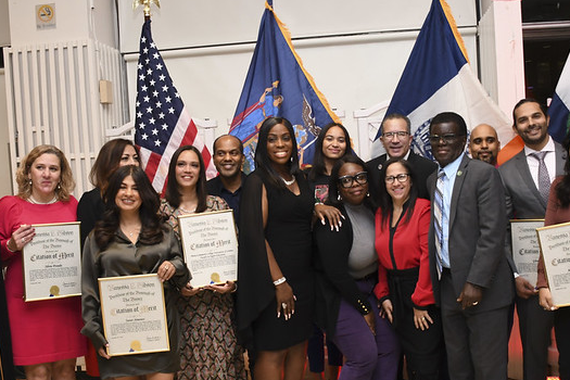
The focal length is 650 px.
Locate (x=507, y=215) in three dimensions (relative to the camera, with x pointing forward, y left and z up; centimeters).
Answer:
(333, -116, -13)

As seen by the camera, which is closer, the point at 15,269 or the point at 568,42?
the point at 15,269

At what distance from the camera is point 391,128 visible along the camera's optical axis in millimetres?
3619

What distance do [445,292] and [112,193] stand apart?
5.58 ft

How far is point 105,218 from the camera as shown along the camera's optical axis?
3128 mm

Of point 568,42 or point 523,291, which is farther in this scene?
point 568,42

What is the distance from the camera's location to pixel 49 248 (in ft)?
10.6

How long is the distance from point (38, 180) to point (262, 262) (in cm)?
118

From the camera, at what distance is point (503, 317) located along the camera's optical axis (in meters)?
3.17

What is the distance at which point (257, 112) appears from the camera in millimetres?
4552

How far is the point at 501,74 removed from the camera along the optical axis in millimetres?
5016

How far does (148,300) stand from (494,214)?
169cm

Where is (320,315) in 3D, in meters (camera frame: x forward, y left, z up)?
(3.52, -0.20, -0.68)

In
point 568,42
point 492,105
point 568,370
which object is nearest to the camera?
point 568,370

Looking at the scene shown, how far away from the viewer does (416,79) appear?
441 cm

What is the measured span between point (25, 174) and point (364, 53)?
3.26m

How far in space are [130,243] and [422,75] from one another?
2332mm

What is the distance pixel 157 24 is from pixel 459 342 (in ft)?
13.4

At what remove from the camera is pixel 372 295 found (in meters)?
3.61

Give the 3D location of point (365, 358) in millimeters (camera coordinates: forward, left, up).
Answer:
(3514, -440, -924)

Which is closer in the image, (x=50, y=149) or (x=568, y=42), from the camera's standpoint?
(x=50, y=149)

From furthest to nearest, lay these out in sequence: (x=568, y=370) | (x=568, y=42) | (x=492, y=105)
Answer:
(x=568, y=42) → (x=492, y=105) → (x=568, y=370)

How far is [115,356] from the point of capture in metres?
3.09
